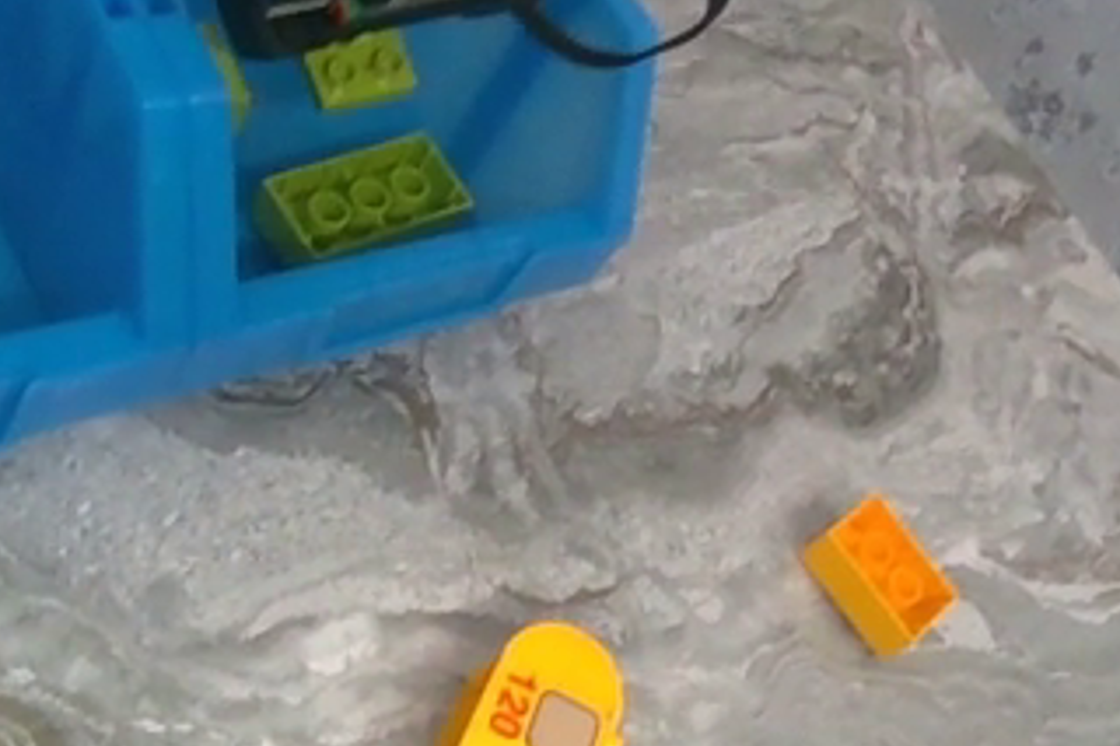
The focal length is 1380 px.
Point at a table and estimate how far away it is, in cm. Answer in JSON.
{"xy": [974, 299], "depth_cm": 62.1}
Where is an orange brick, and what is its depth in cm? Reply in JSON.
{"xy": [876, 572], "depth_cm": 48.0}
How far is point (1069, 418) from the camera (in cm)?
61.1
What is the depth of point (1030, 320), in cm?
63.5
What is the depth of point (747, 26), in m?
0.64
